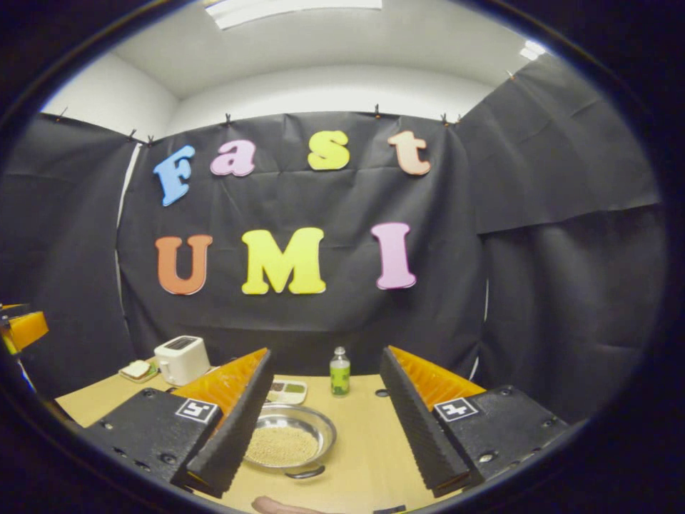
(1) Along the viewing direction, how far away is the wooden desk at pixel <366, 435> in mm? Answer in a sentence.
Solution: The wooden desk at pixel <366, 435> appears at a camera distance of 418 mm.
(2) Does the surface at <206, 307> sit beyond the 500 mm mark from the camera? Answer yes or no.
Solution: Yes
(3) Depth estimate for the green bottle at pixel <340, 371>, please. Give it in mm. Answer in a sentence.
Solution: The green bottle at pixel <340, 371> is at a depth of 616 mm.
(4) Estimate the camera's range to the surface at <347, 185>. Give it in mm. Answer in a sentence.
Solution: Judging by eye, the surface at <347, 185> is 1010 mm from the camera.
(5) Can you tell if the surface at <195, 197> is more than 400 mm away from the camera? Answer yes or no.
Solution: Yes
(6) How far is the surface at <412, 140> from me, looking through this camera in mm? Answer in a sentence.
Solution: Relative to the camera, the surface at <412, 140> sits at a depth of 1039 mm.
